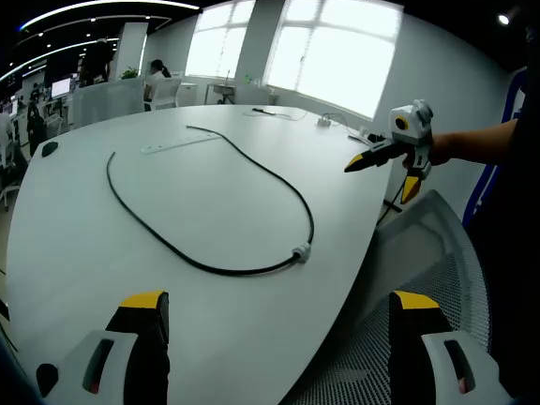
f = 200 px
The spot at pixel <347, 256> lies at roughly 32.5 cm from the camera.
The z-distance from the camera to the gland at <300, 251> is 28.8 cm.
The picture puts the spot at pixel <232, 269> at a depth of 25.7 cm.
